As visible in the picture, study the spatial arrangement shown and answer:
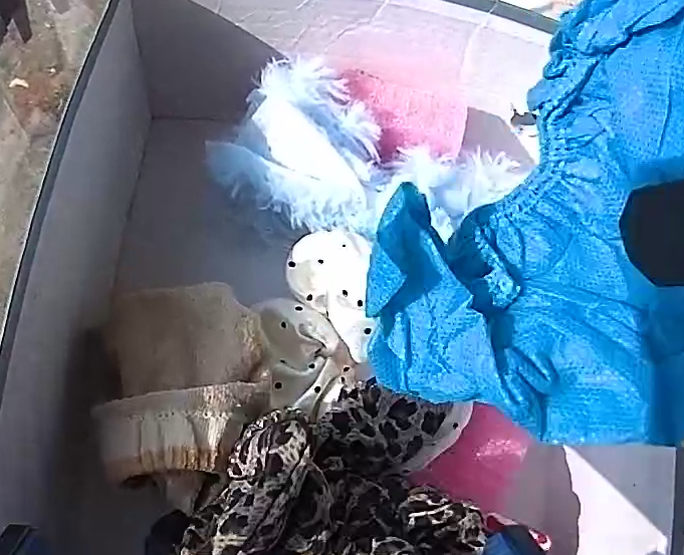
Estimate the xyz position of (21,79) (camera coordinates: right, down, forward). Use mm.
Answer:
(-651, -440, 1127)

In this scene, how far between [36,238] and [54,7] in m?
1.326

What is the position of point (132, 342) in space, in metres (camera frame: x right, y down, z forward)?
(-0.073, 0.022, 0.204)

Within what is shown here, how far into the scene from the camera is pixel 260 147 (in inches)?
9.26

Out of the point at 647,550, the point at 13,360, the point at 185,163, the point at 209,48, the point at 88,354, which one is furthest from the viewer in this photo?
the point at 185,163

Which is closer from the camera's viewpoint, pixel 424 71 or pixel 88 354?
pixel 88 354

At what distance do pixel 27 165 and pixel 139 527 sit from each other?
104.0 centimetres

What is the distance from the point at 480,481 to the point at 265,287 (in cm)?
12.0

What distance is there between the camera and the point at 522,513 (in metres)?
0.244

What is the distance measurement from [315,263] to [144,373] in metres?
0.075

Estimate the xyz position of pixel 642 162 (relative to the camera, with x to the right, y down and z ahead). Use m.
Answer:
(0.065, -0.027, 0.122)

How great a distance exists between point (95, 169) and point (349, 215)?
0.095 m

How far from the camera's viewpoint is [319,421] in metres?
0.211

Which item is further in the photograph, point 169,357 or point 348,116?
point 348,116

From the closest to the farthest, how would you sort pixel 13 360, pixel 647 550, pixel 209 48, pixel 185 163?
pixel 13 360
pixel 647 550
pixel 209 48
pixel 185 163

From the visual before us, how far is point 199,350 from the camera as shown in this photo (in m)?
0.204

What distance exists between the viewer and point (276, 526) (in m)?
0.168

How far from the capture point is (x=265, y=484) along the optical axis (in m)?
0.171

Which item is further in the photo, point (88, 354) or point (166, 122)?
point (166, 122)

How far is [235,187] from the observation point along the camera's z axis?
0.234 metres

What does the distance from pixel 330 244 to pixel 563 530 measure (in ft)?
0.493

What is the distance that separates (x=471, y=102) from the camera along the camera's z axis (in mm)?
271

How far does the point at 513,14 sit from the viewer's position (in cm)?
22.0
